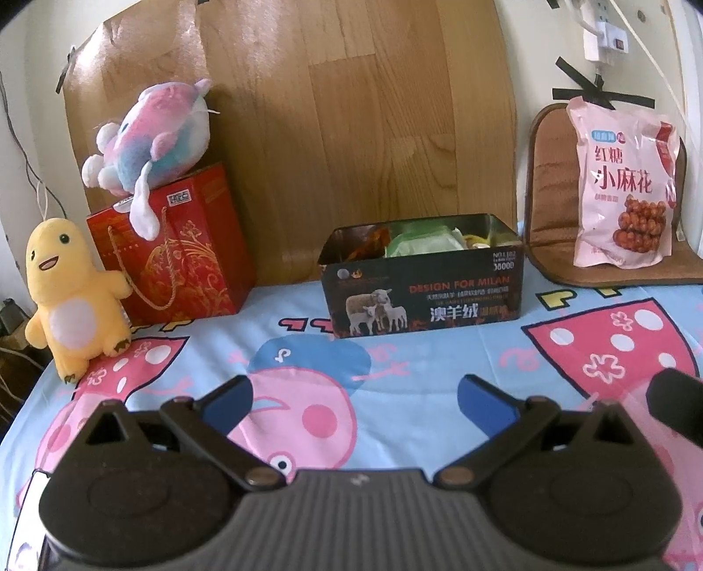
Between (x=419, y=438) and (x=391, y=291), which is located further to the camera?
(x=391, y=291)

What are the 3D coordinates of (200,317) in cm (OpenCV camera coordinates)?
(-21.4, 4.3, 42.9)

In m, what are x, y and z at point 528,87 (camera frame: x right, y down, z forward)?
(0.242, -0.280, 0.345)

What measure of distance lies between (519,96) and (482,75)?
6.7 cm

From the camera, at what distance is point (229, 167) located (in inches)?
17.05

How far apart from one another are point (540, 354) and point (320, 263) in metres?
0.225

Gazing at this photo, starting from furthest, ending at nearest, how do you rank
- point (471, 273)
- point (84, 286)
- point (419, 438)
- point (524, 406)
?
point (84, 286) → point (471, 273) → point (419, 438) → point (524, 406)

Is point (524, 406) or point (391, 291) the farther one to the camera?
point (391, 291)

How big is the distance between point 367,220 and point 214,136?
260 millimetres

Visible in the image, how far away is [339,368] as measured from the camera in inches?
11.58

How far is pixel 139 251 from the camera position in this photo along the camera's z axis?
377mm

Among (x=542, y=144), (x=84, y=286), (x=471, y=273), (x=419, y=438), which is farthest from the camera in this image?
(x=542, y=144)

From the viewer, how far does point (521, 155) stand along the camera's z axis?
398 mm

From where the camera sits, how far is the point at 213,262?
388 mm

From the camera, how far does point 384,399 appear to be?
0.828ft

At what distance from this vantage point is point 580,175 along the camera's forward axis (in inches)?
13.44

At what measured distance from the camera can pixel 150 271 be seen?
391 millimetres

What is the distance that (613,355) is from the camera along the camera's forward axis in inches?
8.93

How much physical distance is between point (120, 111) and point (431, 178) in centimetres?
51.2

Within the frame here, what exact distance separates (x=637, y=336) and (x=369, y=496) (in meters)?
0.343

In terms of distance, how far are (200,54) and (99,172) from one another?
0.217m

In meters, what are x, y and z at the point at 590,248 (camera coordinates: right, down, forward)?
(0.329, -0.056, 0.364)
